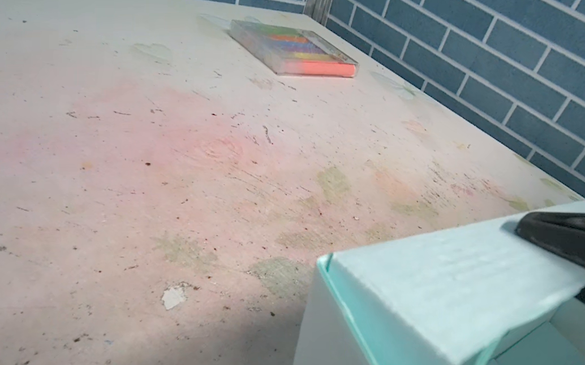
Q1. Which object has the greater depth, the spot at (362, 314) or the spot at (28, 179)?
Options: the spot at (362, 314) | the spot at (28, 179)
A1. the spot at (28, 179)

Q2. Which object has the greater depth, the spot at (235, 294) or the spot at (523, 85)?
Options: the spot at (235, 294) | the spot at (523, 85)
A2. the spot at (523, 85)

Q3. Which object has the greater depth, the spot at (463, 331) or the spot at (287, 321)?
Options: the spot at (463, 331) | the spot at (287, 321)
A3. the spot at (287, 321)

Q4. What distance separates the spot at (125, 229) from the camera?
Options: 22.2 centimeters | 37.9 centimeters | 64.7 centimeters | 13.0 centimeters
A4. 22.2 centimeters

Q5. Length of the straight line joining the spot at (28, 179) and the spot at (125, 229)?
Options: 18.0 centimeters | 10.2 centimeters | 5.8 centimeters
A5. 5.8 centimeters

